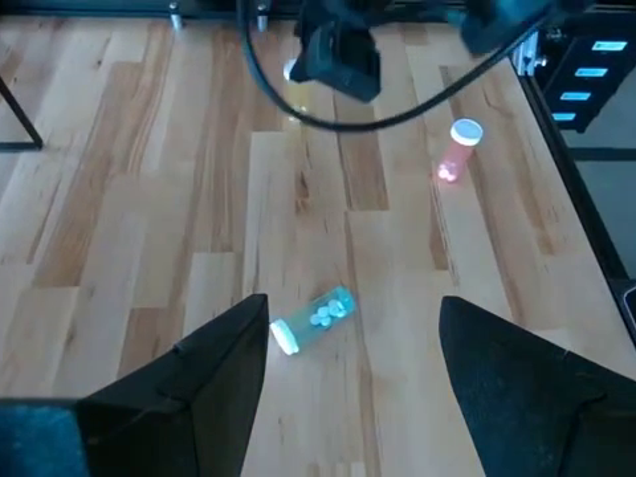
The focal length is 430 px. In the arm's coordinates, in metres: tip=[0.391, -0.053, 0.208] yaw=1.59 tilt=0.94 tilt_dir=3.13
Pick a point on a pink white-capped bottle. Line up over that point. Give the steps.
Pink white-capped bottle: pixel (467, 131)
Spot straight below the gripper: (325, 451)
Offset right in the image ≈ 0.123 m
Offset up in the image ≈ 0.246 m
Image right, in the arm's axes = (cos(yaw), sin(yaw)) = (cos(1.59), sin(1.59)) = (-0.019, 1.000)
Image up, in the arm's axes = (-sin(yaw), cos(yaw)) = (-1.000, -0.019)
Move = offset right × image right + offset up × image up = 0.123 × (-0.019, 1.000) + 0.246 × (-1.000, -0.019) = (-0.248, 0.118) m
New position = tip + move = (0.391, -0.053) + (-0.248, 0.118) = (0.143, 0.065) m
Length of the move = √((-0.248)² + 0.118²) = 0.275 m
Lined up before the move (within 0.02 m)? 0.275 ≥ 0.02, so no
